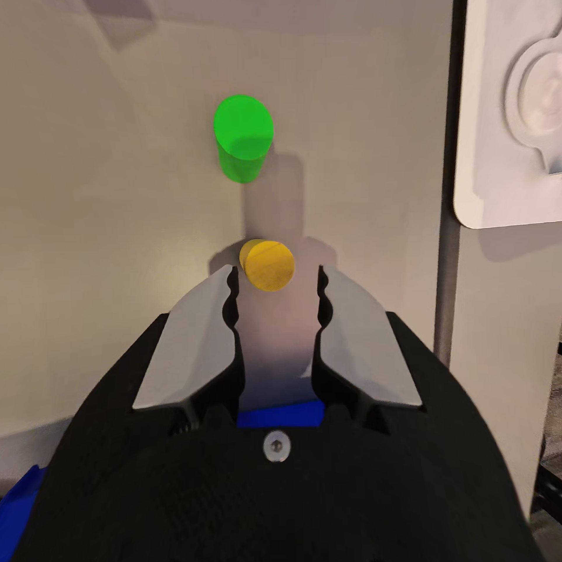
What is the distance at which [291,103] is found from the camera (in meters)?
0.180

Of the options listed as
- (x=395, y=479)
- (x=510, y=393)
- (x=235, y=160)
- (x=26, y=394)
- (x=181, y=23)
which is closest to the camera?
(x=395, y=479)

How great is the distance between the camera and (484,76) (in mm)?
203

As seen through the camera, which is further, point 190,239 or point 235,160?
point 190,239

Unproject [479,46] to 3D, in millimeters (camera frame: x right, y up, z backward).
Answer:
(165, 195, -197)

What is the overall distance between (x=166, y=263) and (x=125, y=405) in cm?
14.0

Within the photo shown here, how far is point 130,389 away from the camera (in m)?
0.065

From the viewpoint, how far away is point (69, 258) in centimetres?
17.0

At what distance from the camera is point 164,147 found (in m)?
0.169

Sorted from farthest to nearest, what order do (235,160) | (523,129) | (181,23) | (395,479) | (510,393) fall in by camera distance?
(510,393) > (523,129) > (181,23) > (235,160) > (395,479)

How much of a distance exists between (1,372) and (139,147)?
0.194 m

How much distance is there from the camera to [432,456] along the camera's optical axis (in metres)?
0.052

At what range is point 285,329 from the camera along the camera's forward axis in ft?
0.705

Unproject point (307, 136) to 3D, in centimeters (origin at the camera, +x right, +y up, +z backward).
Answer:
(2.1, 11.5, -18.7)

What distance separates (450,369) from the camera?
264 millimetres

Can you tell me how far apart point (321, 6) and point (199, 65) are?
0.100 m

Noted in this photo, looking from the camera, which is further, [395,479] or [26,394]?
[26,394]

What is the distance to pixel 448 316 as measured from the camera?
249 millimetres

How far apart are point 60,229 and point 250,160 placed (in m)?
0.146

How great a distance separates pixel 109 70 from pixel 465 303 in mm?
360

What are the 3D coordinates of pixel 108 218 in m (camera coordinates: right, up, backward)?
(-0.125, 0.045, -0.170)

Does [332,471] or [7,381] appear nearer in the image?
[332,471]

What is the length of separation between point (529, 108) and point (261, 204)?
0.828 ft
